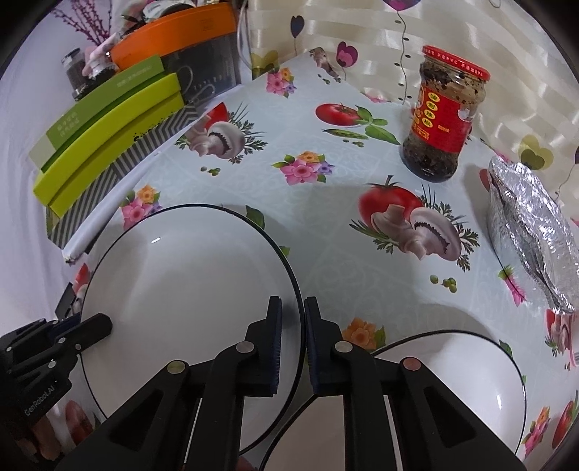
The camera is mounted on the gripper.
Relative to the camera, the point at 329,124 sits at a depth of two hundred fifty-six millimetres.
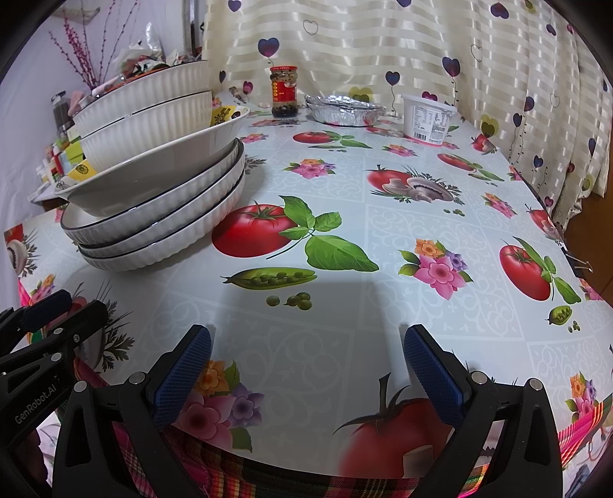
Relative to the camera, the point at 452,300 sits at a depth of one hundred twenty-nine millimetres.
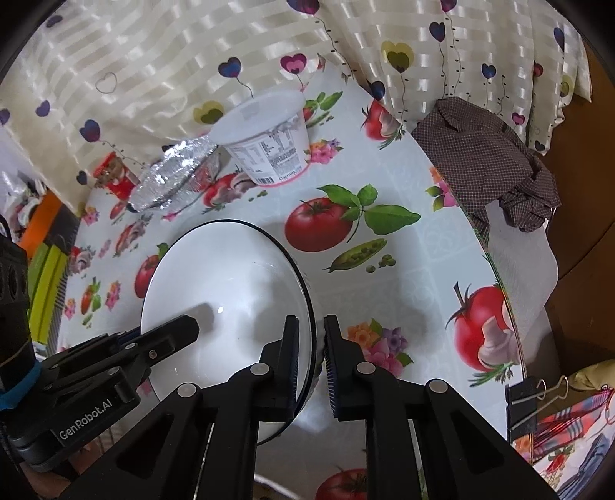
Relative to the camera, the point at 415,205 sits at a depth of two hundred two millimetres.
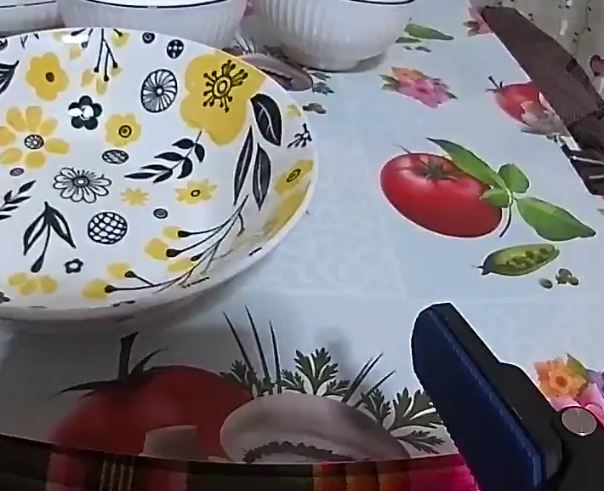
Relative to the camera, the point at 12,159 sits at a depth of two hundred seven millimetres.
